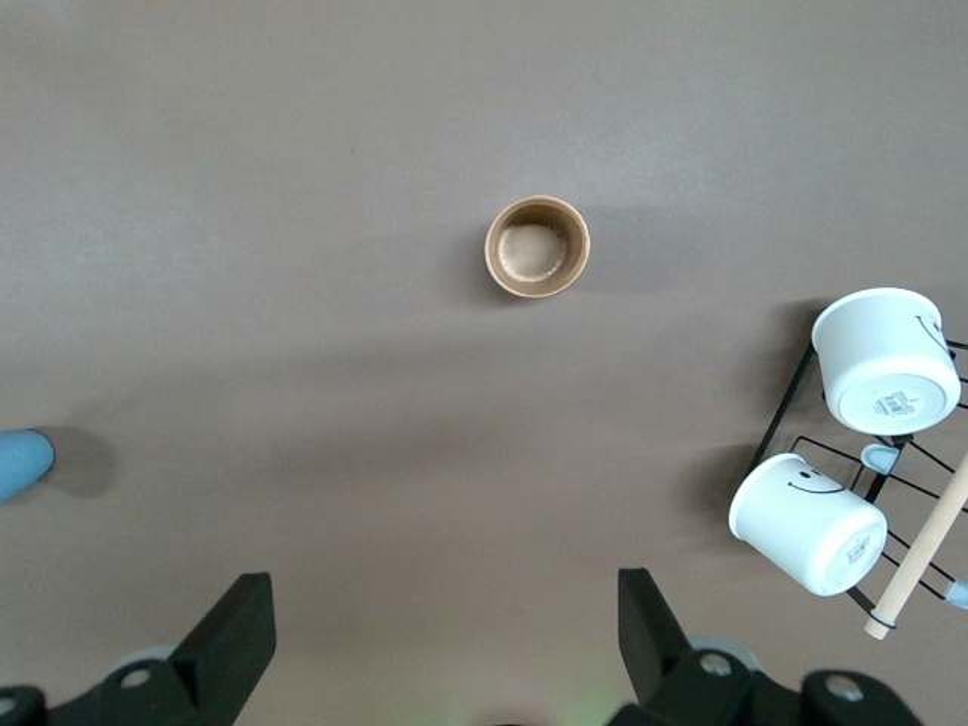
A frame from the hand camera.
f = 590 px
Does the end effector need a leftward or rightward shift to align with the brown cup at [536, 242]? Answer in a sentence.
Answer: The answer is right.
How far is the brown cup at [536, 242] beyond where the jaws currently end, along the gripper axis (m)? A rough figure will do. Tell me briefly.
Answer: 0.42m from the fingertips.
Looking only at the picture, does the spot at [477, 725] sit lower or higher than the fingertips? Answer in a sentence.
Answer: The spot at [477, 725] is lower in the picture.
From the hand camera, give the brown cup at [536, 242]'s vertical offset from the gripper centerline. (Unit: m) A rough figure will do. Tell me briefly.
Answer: About 0.13m up.
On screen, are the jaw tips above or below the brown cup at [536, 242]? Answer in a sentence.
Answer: In the image, the jaw tips are below the brown cup at [536, 242].
